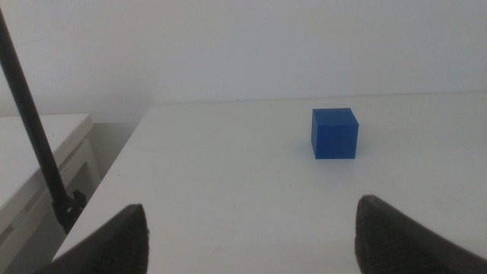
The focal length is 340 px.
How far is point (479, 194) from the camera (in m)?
0.379
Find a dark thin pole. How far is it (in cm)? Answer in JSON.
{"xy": [34, 130], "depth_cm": 41.9}
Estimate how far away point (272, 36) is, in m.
0.589
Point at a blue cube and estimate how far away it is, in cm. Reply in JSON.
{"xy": [334, 132], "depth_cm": 44.3}
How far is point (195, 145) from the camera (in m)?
0.517
